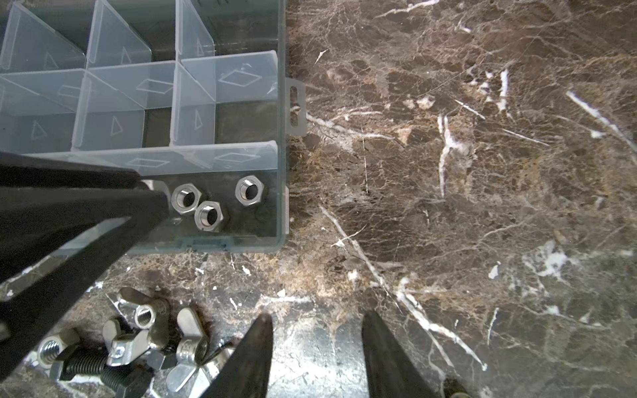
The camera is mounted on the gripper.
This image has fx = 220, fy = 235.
Operator: Which direction, left or right, should a viewer glance to move from the dark screw @ (76, 361) over to the hex nut @ (186, 195) in this picture?
Robot: right
Operator: If the camera had to face the dark screw @ (76, 361) squarely, which way would it rotate, right or left?
Robot: left
Operator: Which side edge, right or left, could the hex nut @ (186, 195) reach with the shorter sideways trip?
Robot: left
Operator: With a gradient filter shading the upper part of the frame, which of the hex nut @ (186, 195) or the dark screw @ (76, 361) receives heavier shading?
Robot: the hex nut
